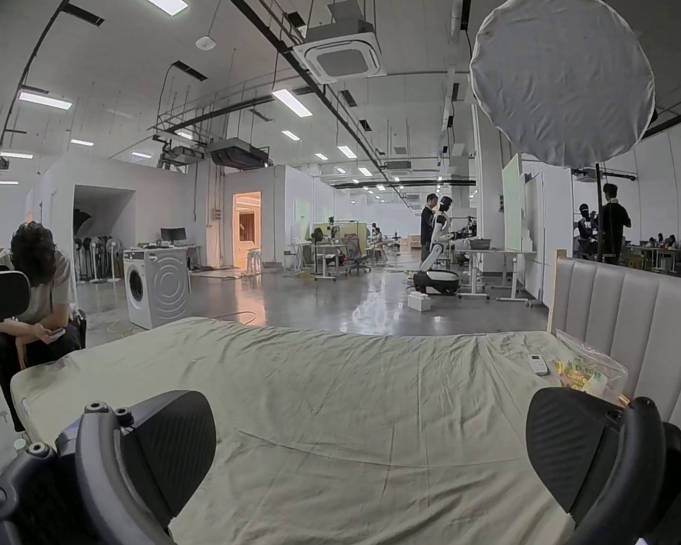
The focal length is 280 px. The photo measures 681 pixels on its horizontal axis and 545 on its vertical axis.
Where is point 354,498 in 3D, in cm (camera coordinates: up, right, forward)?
(-39.9, 1.3, 38.8)

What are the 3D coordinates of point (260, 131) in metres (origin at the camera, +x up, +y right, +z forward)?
(4.238, -2.521, 7.599)

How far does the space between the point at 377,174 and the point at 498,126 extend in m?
7.14

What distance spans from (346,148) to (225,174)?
3.88 m

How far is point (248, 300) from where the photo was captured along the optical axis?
4277 mm

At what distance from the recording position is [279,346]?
3.698 feet

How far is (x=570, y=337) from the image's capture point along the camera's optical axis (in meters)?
0.54

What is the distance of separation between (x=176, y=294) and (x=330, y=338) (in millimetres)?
2346

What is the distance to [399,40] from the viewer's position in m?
4.44

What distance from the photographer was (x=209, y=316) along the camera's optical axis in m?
3.28

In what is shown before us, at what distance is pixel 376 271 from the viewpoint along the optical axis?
22.620 ft

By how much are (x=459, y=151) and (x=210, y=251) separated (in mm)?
7609

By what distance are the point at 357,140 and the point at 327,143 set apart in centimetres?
136.0

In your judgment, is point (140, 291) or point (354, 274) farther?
point (354, 274)

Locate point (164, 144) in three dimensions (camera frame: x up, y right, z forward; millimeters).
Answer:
(3451, -5010, 6285)

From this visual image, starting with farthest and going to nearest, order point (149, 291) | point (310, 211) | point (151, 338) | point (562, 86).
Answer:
1. point (310, 211)
2. point (149, 291)
3. point (151, 338)
4. point (562, 86)

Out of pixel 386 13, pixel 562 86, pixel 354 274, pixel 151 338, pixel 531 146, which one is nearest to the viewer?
pixel 562 86

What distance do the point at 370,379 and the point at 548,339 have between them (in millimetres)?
788

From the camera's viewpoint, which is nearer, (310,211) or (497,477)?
(497,477)

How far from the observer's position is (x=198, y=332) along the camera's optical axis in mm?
1266

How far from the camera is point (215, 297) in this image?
4.42 m

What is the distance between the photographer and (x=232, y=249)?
7.78 meters

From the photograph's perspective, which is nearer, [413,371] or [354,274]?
[413,371]
